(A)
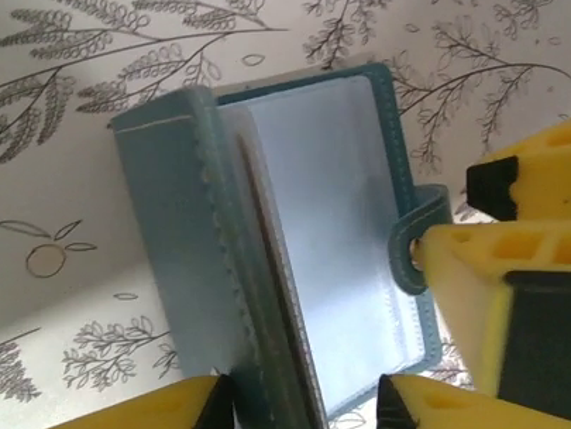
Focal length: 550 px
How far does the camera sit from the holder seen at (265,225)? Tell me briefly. I'd estimate 82 millimeters.
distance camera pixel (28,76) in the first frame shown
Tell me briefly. That's 127 millimeters.
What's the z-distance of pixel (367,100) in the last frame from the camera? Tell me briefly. 168 millimeters or so.
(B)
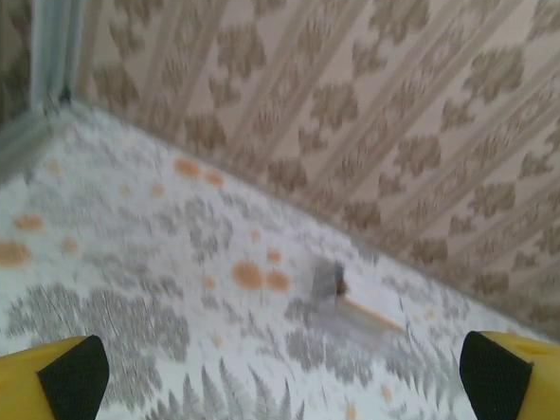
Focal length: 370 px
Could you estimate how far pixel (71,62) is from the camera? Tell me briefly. Roughly 505 millimeters from the viewpoint.
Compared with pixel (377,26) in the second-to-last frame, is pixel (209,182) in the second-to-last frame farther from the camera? No.
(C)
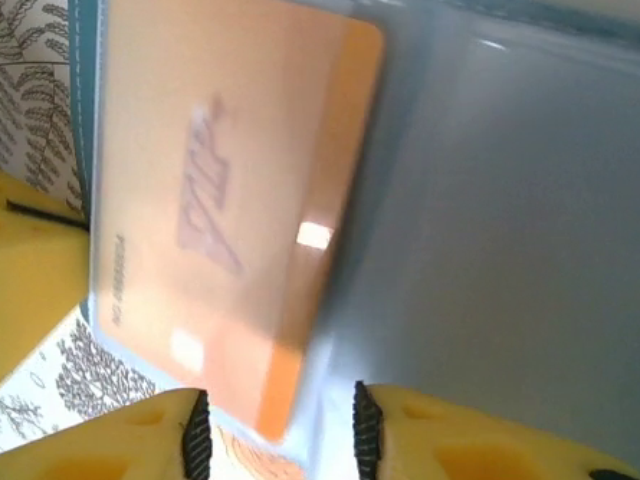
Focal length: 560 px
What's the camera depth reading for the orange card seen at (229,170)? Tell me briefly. The orange card seen at (229,170) sits about 98 millimeters away.
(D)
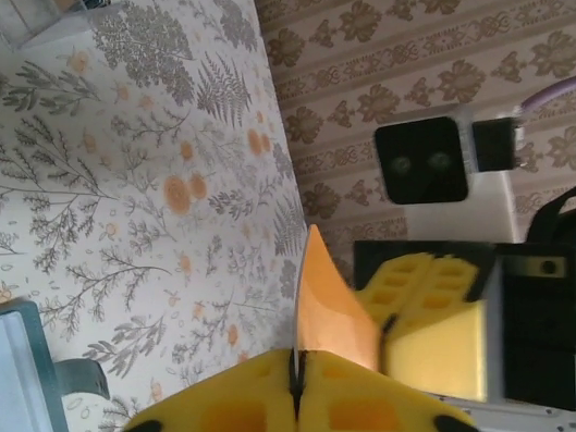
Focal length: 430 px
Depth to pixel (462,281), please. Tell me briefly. Roughly 155 millimeters.
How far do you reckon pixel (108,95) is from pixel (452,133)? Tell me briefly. I'd say 283 millimeters.
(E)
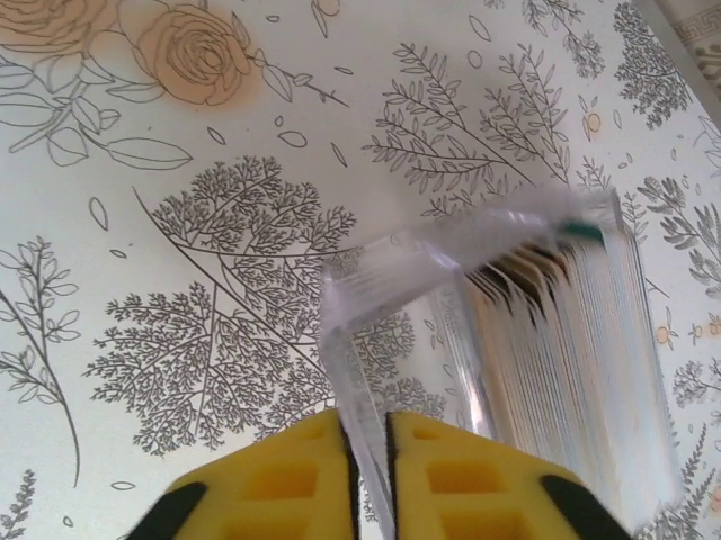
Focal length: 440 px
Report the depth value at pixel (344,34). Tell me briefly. It's 137 millimeters away.
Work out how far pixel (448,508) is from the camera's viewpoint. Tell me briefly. Looks like 56 millimeters.
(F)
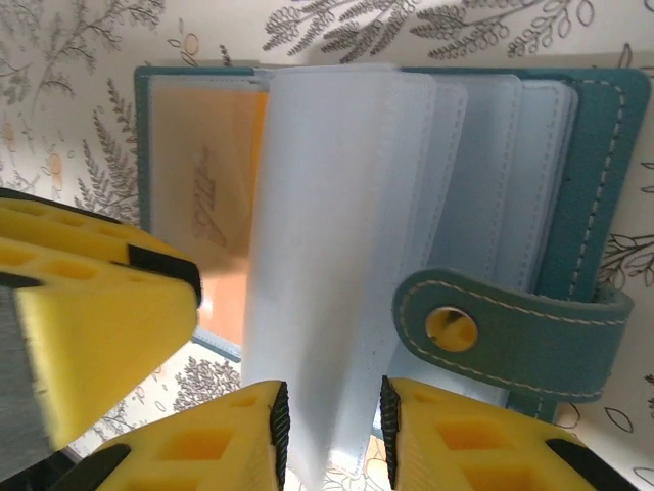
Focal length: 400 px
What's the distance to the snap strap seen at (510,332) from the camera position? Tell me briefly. About 76 millimeters from the camera.
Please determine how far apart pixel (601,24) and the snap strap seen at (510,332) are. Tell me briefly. ~64 millimeters
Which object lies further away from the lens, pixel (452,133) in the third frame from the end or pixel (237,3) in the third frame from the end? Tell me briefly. Pixel (237,3) in the third frame from the end sits farther back.
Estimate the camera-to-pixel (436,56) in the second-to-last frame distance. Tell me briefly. The depth is 150 millimeters.
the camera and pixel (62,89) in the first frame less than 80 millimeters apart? No.
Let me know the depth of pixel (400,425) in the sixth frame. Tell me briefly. Looks like 73 millimeters.
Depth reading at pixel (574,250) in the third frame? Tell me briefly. Maybe 80 millimeters.
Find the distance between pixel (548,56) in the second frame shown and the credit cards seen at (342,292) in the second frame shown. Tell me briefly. Roughly 364 millimeters.
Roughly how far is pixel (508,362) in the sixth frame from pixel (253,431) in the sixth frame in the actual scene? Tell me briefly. ~50 millimeters
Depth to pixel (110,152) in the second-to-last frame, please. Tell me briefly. It's 115 millimeters away.
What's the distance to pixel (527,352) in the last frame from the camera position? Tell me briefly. I'd estimate 76 millimeters.
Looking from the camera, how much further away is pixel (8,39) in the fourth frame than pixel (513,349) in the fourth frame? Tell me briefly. 93 millimeters.
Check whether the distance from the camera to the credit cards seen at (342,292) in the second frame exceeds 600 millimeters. No.
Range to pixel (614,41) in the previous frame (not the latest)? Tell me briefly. Roughly 183 millimeters.
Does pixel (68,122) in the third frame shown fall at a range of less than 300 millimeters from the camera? Yes.
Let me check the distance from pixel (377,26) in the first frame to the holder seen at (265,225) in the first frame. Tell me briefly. approx 116 millimeters
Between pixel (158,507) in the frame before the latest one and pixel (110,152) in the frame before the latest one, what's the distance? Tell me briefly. ~94 millimeters
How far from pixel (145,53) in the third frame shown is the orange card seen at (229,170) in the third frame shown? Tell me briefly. roughly 26 millimeters
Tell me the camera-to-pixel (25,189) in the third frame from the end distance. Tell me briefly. The depth is 266 millimeters.
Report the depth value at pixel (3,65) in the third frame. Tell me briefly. Pixel (3,65) in the third frame sits about 139 millimeters away.
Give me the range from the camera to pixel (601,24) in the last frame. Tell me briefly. I'd estimate 78 millimeters.
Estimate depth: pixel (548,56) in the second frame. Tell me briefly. 430 millimeters or so.
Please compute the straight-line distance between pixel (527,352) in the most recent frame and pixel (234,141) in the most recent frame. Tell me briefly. I get 100 millimeters.
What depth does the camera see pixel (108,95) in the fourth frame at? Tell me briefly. Somewhere near 349 millimeters.
